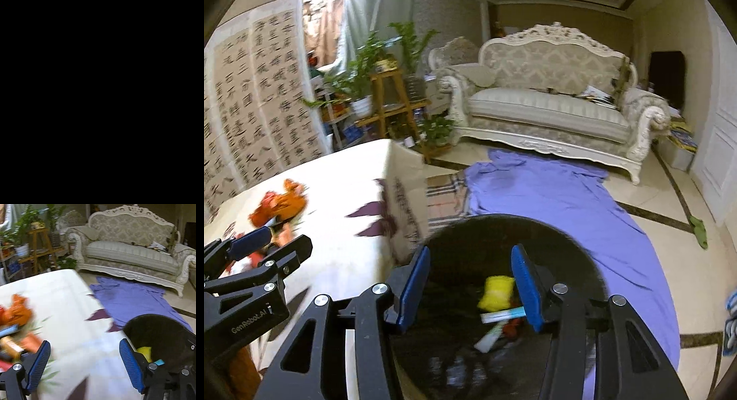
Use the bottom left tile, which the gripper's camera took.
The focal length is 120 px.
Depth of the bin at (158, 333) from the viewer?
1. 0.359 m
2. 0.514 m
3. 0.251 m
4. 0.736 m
1.
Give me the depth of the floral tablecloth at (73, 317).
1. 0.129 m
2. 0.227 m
2.
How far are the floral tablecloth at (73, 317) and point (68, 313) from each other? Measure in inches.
0.6 in.
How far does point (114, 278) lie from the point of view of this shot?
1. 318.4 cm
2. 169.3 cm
2.
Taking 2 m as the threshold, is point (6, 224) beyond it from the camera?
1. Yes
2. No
2.
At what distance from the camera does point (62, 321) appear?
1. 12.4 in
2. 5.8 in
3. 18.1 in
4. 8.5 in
4.
